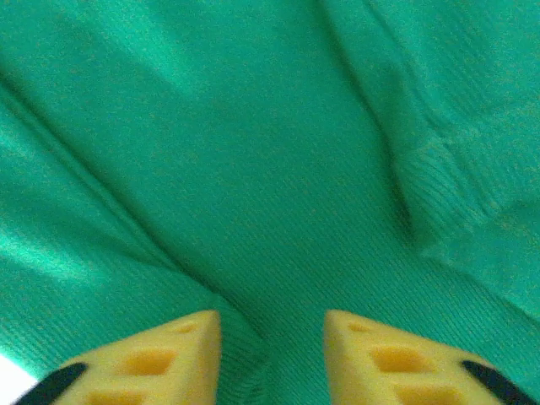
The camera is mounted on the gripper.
Question: How far off is the ribbed green fabric at 271,164 from whoever took this picture? Report lengths in inches. Use a full sentence.
Answer: Seen from the camera, the ribbed green fabric at 271,164 lies at a depth of 3.7 in.

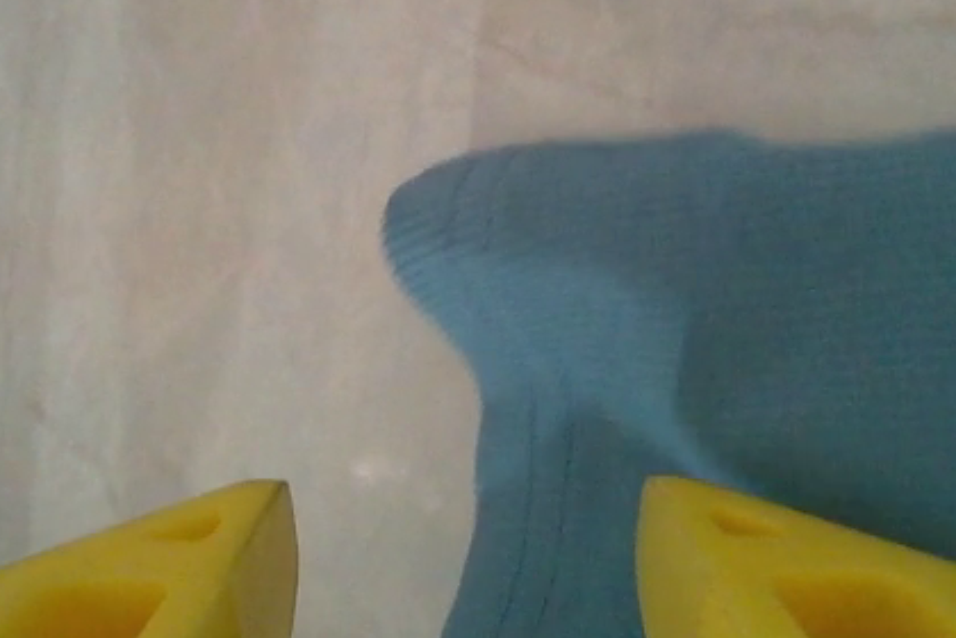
Question: How far off is the ribbed cloth at 918,345 from whoever took this picture? Report lengths in inches. Use a full sentence.
Answer: Seen from the camera, the ribbed cloth at 918,345 lies at a depth of 3.8 in.

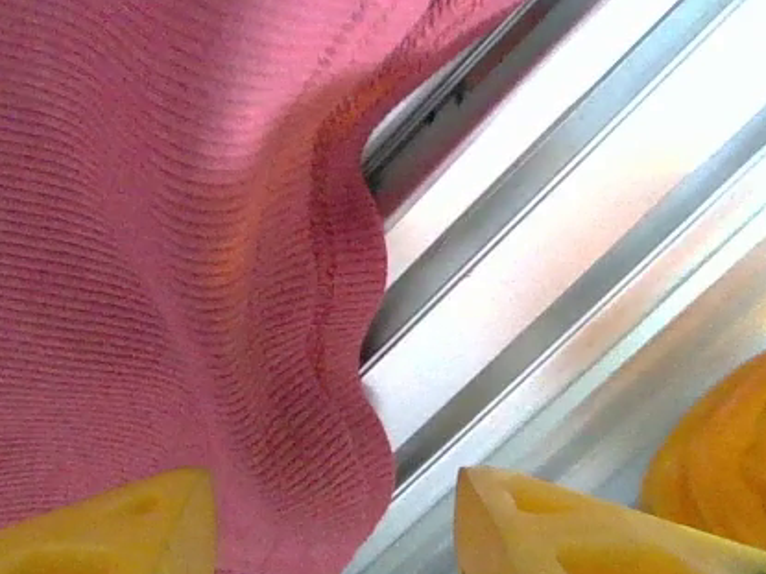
Question: How far off is the ribbed red cloth at 83,39 from whoever took this picture? Report lengths in inches. Use a full sentence.
Answer: Seen from the camera, the ribbed red cloth at 83,39 lies at a depth of 3.7 in.

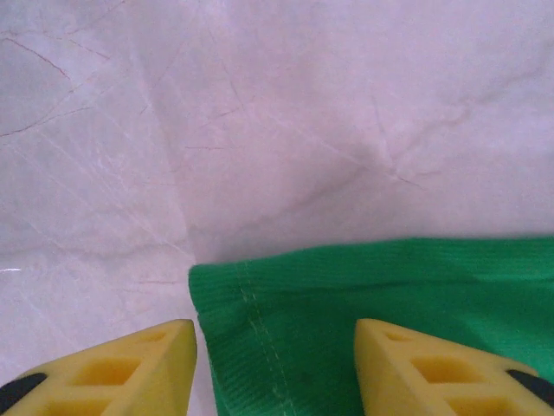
Question: How far off is the green cloth at 278,315 from whoever took this picture? Report lengths in inches. Use a full sentence.
Answer: Seen from the camera, the green cloth at 278,315 lies at a depth of 3.9 in.

